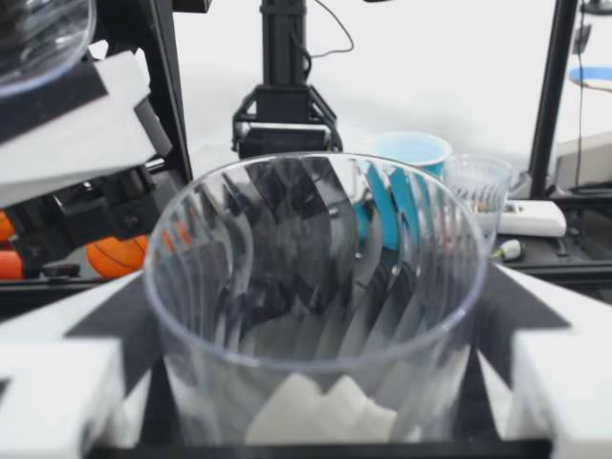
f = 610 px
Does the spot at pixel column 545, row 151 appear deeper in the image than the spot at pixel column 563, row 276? Yes.
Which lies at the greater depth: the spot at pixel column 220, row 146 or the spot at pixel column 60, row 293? spot at pixel column 220, row 146
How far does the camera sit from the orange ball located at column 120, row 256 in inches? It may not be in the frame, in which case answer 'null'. 25
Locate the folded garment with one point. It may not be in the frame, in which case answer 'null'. null
